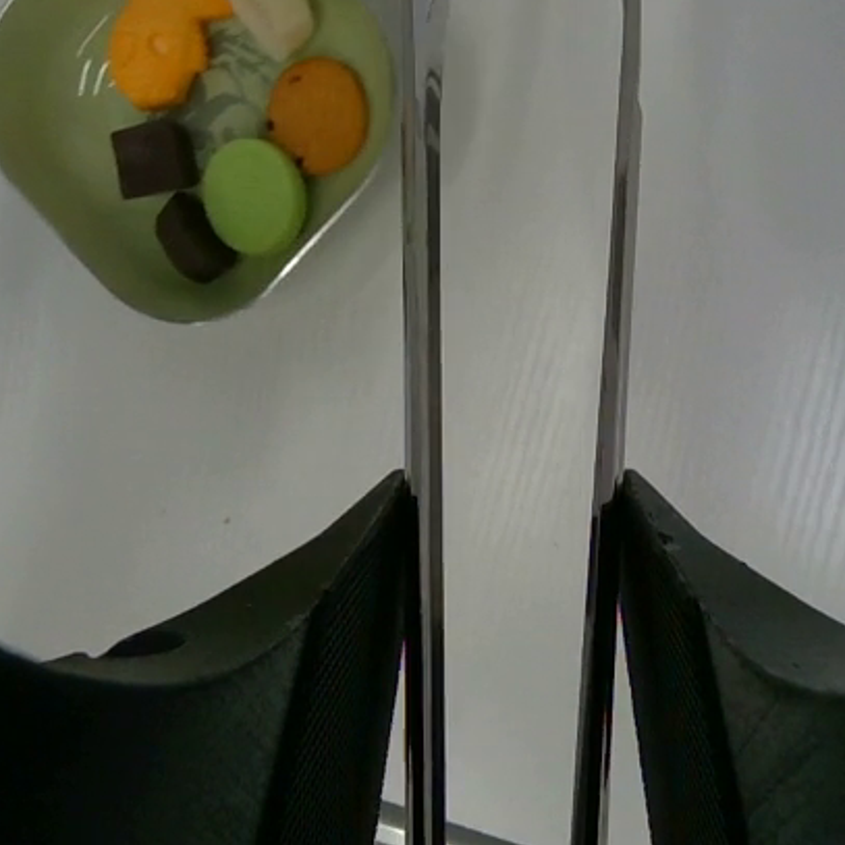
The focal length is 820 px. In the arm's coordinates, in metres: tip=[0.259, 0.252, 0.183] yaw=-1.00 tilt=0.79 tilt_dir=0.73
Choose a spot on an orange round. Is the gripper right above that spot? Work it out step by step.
Orange round: at (316, 104)
Where the gripper would land: (585, 383)
Offset right in the picture: about -0.101 m
Offset up in the picture: about 0.104 m
Picture right, in the arm's axes = (cos(yaw), sin(yaw)) = (cos(-1.00), sin(-1.00)) = (0.540, -0.841)
Picture up, in the arm's axes = (-sin(yaw), cos(yaw)) = (0.841, 0.540)
Move = offset right * picture right + offset up * picture up = -0.101 * (0.540, -0.841) + 0.104 * (0.841, 0.540) = (0.033, 0.141) m
Target = tip + move = (0.259, 0.252) + (0.033, 0.141) = (0.292, 0.393) m
Length of the move = sqrt(0.033^2 + 0.141^2) = 0.145 m
Lined up (within 0.02 m)? 0.145 >= 0.02, so no
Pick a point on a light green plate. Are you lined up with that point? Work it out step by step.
Light green plate: at (55, 108)
Where the gripper would land: (585, 383)
Offset right in the picture: about -0.210 m
Offset up in the picture: about 0.106 m
Picture right, in the arm's axes = (cos(yaw), sin(yaw)) = (cos(-1.00), sin(-1.00)) = (0.540, -0.841)
Picture up, in the arm's axes = (-sin(yaw), cos(yaw)) = (0.841, 0.540)
Move = offset right * picture right + offset up * picture up = -0.210 * (0.540, -0.841) + 0.106 * (0.841, 0.540) = (-0.024, 0.234) m
Target = tip + move = (0.259, 0.252) + (-0.024, 0.234) = (0.235, 0.486) m
Length of the move = sqrt((-0.024)^2 + 0.234^2) = 0.235 m
Lined up (within 0.02 m)? 0.235 >= 0.02, so no
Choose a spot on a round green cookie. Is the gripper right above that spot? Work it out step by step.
Round green cookie: at (252, 187)
Where the gripper would land: (585, 383)
Offset right in the picture: about -0.125 m
Offset up in the picture: about 0.073 m
Picture right, in the arm's axes = (cos(yaw), sin(yaw)) = (cos(-1.00), sin(-1.00)) = (0.540, -0.841)
Picture up, in the arm's axes = (-sin(yaw), cos(yaw)) = (0.841, 0.540)
Move = offset right * picture right + offset up * picture up = -0.125 * (0.540, -0.841) + 0.073 * (0.841, 0.540) = (-0.006, 0.145) m
Target = tip + move = (0.259, 0.252) + (-0.006, 0.145) = (0.253, 0.397) m
Length of the move = sqrt((-0.006)^2 + 0.145^2) = 0.145 m
Lined up (within 0.02 m)? 0.145 >= 0.02, so no
